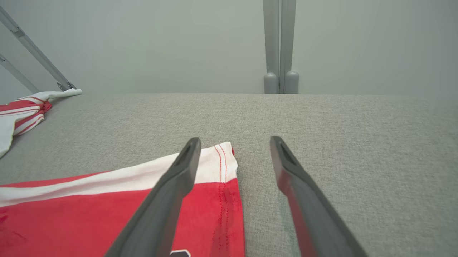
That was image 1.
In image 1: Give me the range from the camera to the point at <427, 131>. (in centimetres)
18.5 cm
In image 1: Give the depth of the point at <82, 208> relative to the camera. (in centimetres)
16.9 cm
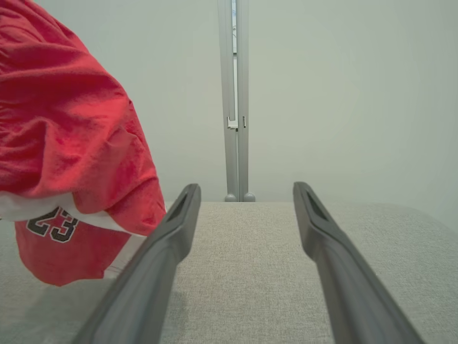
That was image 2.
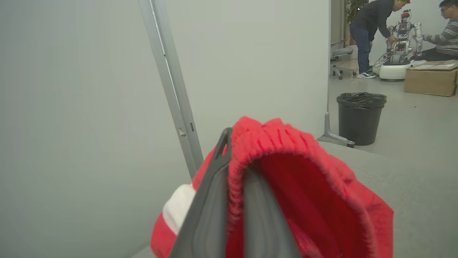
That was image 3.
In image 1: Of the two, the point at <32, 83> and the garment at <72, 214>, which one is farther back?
the point at <32, 83>
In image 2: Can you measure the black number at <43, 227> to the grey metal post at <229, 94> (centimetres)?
59.2 cm
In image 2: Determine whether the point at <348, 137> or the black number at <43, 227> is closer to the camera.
the black number at <43, 227>
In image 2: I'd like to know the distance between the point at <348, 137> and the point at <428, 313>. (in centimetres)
56.1 cm
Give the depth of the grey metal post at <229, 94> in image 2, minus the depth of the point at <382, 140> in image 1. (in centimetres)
51.5 cm
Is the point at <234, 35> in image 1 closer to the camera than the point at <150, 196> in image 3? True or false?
true
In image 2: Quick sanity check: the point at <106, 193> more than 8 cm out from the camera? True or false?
true
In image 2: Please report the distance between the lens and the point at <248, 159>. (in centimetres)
77.4 cm
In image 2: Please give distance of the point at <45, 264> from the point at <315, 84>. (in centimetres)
70.5 cm
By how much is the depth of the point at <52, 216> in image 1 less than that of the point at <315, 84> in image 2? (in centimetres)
50.3 cm
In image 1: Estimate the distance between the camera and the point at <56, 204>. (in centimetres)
17.3 cm
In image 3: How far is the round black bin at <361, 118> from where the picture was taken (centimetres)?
111.7 cm
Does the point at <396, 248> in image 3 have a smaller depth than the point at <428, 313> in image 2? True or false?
false
